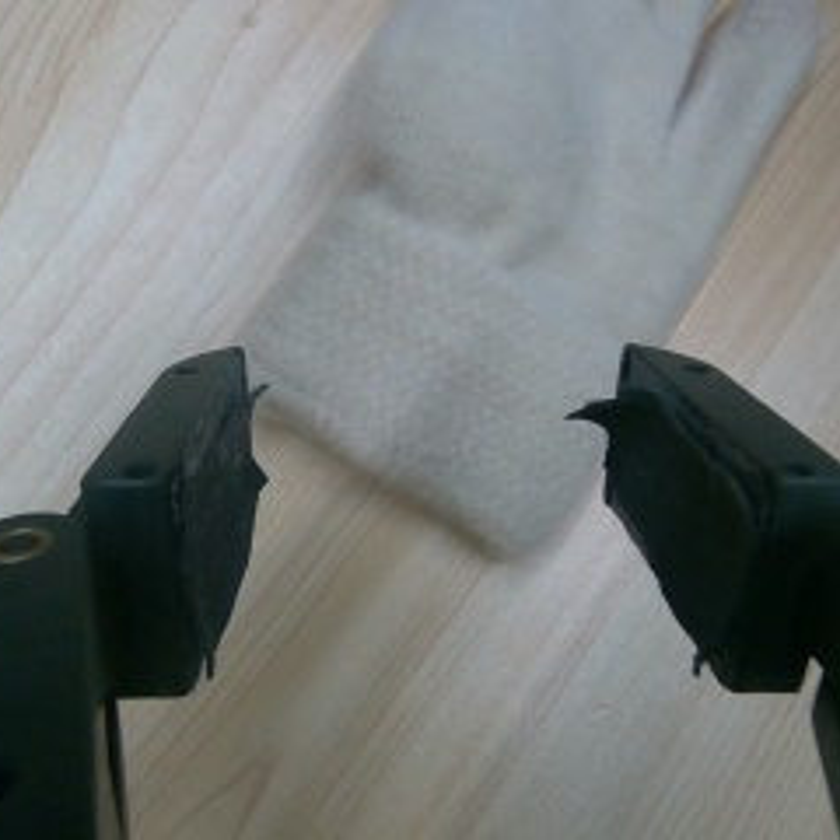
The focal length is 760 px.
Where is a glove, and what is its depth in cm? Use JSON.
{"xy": [554, 127], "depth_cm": 17.3}
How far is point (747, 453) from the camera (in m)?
0.079
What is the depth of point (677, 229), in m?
0.187
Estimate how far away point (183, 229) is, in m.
0.175
